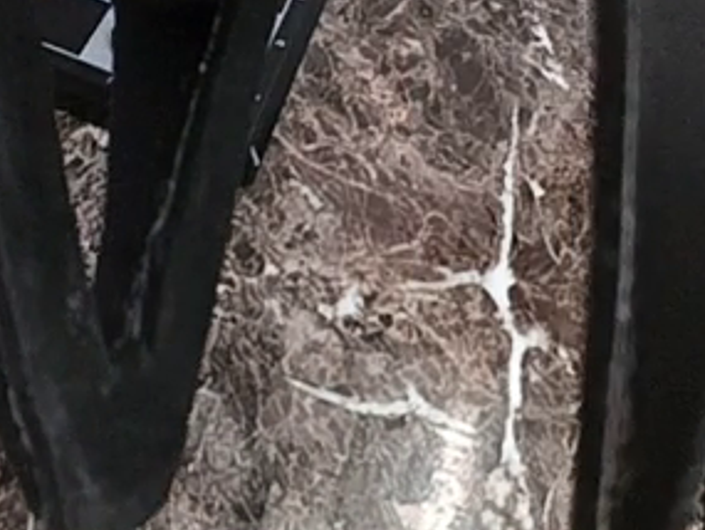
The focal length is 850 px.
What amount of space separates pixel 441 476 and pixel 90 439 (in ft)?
0.754

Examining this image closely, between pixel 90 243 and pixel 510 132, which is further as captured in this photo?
pixel 510 132

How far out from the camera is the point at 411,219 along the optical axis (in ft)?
1.109

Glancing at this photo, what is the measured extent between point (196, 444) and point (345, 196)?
0.385 ft

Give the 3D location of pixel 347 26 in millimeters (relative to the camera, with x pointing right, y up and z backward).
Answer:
(-2, 109, -378)

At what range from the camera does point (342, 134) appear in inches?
13.63

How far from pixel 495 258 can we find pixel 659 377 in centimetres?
30.0

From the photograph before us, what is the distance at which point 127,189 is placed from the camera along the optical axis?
8.8 centimetres

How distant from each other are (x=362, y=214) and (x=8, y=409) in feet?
0.879

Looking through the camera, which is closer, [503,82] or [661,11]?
[661,11]

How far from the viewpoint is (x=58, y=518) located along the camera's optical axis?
0.070 metres

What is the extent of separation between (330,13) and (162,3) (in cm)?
29.3

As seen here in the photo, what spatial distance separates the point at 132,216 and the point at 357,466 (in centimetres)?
20.7

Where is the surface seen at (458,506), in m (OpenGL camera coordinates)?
(0.037, -0.083, -0.285)

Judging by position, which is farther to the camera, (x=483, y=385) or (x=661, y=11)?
(x=483, y=385)

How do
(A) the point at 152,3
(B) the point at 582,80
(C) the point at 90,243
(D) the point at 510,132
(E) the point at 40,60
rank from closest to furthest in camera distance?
(E) the point at 40,60
(A) the point at 152,3
(C) the point at 90,243
(D) the point at 510,132
(B) the point at 582,80

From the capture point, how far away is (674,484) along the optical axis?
0.048 m

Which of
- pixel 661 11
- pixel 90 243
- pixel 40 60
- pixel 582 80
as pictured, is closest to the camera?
pixel 661 11

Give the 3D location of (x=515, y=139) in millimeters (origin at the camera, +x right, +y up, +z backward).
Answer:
(75, 57, -381)

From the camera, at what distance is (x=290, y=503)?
265 millimetres

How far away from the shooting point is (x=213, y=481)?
26.0 centimetres

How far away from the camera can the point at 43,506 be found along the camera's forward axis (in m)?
0.069

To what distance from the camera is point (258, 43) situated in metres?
0.102
